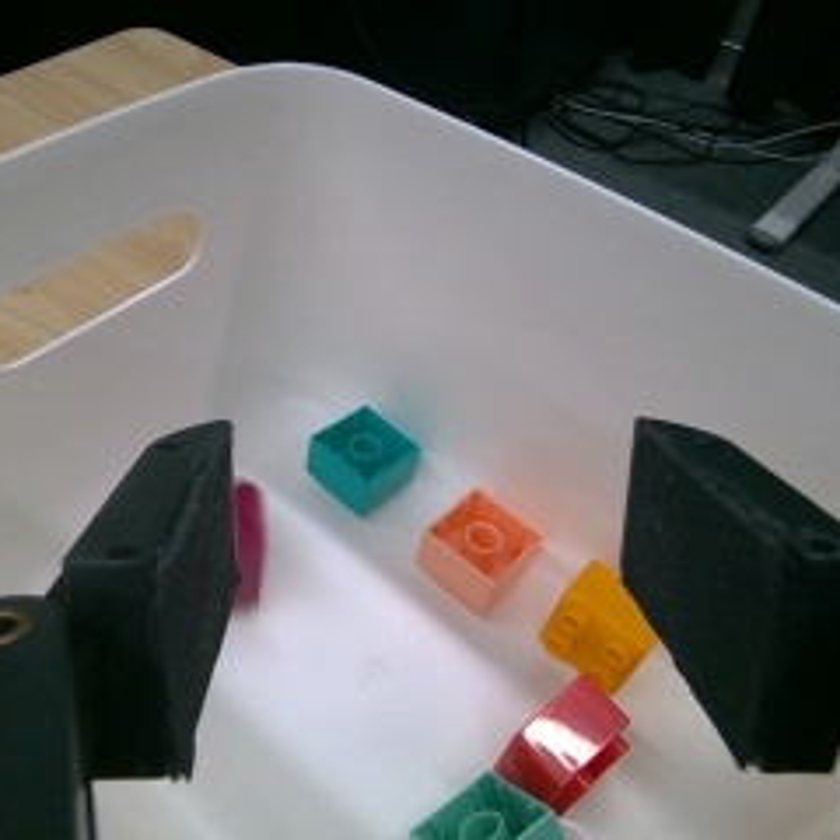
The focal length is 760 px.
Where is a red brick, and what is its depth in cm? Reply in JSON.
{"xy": [565, 740], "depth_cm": 21.6}
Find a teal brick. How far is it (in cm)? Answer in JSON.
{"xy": [362, 460], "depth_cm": 28.8}
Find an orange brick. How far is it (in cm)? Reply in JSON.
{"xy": [481, 547], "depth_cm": 26.7}
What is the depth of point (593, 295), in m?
0.217
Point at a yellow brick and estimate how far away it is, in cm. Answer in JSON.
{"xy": [596, 624], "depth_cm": 24.2}
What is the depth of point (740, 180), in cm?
171.0
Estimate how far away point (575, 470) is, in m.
0.257
